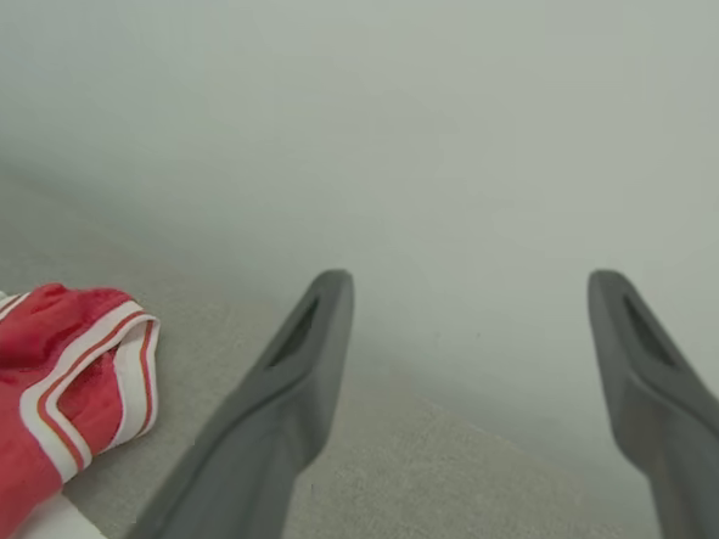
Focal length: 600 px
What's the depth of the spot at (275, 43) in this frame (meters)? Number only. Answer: 0.516
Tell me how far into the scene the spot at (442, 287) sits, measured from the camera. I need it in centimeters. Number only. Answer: 53.0
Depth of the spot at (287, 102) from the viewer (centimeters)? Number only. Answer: 53.4
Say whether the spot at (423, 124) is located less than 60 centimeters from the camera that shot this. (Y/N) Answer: Y.
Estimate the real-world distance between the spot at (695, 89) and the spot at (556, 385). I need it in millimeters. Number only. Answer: 272
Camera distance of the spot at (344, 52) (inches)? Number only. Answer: 19.2
